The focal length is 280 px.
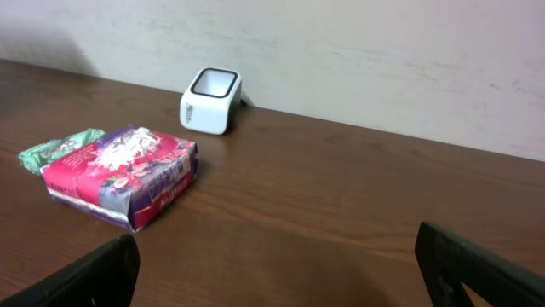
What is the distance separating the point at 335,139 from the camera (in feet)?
1.749

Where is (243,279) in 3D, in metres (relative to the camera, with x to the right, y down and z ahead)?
(-0.025, 0.122, 0.265)

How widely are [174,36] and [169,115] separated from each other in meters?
0.180

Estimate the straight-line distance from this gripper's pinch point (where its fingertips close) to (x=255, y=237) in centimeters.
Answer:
22.3

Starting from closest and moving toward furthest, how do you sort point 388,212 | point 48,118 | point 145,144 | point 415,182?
point 145,144, point 388,212, point 415,182, point 48,118

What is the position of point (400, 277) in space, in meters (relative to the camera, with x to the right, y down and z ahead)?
(0.135, 0.130, 0.284)

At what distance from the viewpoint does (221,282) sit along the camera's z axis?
25.9 cm

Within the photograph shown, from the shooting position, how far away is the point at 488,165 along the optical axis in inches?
20.07

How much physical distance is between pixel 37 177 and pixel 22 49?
54.2cm

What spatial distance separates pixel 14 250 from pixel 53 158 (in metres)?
0.119

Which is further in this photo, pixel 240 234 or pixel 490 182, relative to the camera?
pixel 490 182

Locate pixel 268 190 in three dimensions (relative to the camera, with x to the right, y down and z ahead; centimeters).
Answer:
(-0.2, 5.3, 38.1)

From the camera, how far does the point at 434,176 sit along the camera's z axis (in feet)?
1.501

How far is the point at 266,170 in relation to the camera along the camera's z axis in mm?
423

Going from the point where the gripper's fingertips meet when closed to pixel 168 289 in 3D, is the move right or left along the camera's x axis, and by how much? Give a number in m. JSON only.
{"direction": "left", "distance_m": 0.092}

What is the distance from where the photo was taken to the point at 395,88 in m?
0.537

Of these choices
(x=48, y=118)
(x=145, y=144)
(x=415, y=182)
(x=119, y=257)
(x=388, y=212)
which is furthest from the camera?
(x=48, y=118)

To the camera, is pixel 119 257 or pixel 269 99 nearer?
pixel 119 257

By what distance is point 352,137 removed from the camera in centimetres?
54.5

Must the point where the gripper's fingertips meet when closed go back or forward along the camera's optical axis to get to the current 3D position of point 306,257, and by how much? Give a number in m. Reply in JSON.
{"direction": "forward", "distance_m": 0.199}

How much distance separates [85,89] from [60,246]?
448 mm

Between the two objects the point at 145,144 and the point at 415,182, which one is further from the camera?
the point at 415,182

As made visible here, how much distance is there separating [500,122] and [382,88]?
23.3 centimetres

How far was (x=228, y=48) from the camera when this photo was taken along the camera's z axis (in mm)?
571

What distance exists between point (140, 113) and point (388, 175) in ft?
1.527

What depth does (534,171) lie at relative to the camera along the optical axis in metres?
0.510

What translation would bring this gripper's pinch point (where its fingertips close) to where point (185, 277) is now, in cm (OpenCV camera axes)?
(-8.0, 8.3, 16.4)
